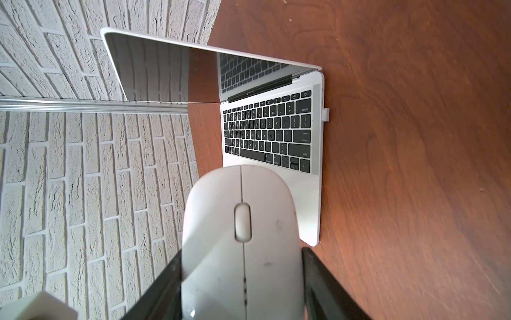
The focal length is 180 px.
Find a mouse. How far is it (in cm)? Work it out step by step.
Pixel: (242, 268)
Opposite edges: (182, 242), (299, 242)
Size in pixels = 299 − 182 = 117 px
Actual size ≈ 5.4 cm
Distance = focal length × actual size ÷ size in pixels = 180 × 5.4 ÷ 117 = 8.3 cm
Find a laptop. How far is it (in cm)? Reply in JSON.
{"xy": [268, 92], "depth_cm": 30.7}
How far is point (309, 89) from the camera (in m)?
0.233
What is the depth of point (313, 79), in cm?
22.6
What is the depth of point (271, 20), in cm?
29.7
